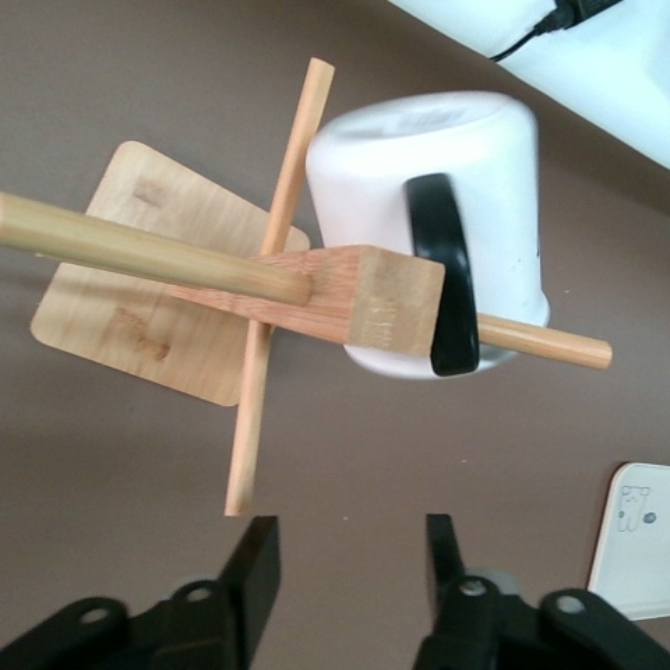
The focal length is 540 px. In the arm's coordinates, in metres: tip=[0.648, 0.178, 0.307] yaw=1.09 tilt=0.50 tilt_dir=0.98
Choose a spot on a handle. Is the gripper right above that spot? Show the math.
Handle: at (450, 286)
Spot straight below the gripper: (193, 375)
Error right in the picture ≈ 0.024 m
Error up in the picture ≈ 0.077 m
Picture right, in the arm's axes = (cos(yaw), sin(yaw)) = (cos(1.09), sin(1.09)) = (0.462, 0.887)
Picture up, in the arm's axes = (-sin(yaw), cos(yaw)) = (-0.887, 0.462)
Move = error right · picture right + error up · picture up = 0.024 · (0.462, 0.887) + 0.077 · (-0.887, 0.462) = (-0.057, 0.057) m
Goal = tip + move = (0.648, 0.178) + (-0.057, 0.057) = (0.591, 0.235) m
Length of the move = √((-0.057)² + 0.057²) = 0.081 m
Lined up (within 0.02 m)? 0.081 ≥ 0.02, so no
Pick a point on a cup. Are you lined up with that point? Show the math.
Cup: at (419, 196)
Spot straight below the gripper: (193, 375)
Error right in the picture ≈ 0.022 m
Error up in the picture ≈ 0.103 m
Picture right, in the arm's axes = (cos(yaw), sin(yaw)) = (cos(1.09), sin(1.09)) = (0.462, 0.887)
Picture up, in the arm's axes = (-sin(yaw), cos(yaw)) = (-0.887, 0.462)
Move = error right · picture right + error up · picture up = 0.022 · (0.462, 0.887) + 0.103 · (-0.887, 0.462) = (-0.081, 0.067) m
Goal = tip + move = (0.648, 0.178) + (-0.081, 0.067) = (0.567, 0.245) m
Length of the move = √((-0.081)² + 0.067²) = 0.105 m
Lined up (within 0.02 m)? 0.105 ≥ 0.02, so no
